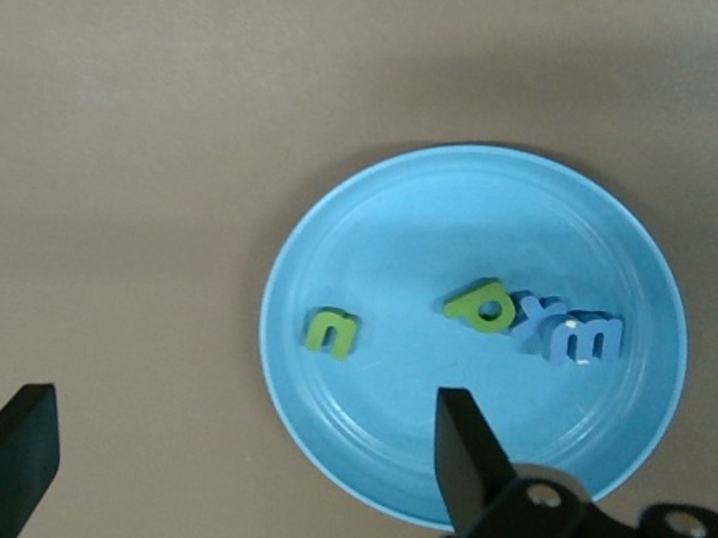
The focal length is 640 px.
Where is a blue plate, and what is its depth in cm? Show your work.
Location: (434, 222)
Edge pixels: (265, 375), (676, 289)
Size in the image = √((676 − 265)² + (375 − 289)²) = 420 px
Actual size ≈ 19.9 cm
Depth = focal length × actual size ÷ size in the image = 640 × 19.9 ÷ 420 = 30.3 cm
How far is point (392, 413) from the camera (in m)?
0.35
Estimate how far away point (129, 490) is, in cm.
38.9
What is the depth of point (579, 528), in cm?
9.7
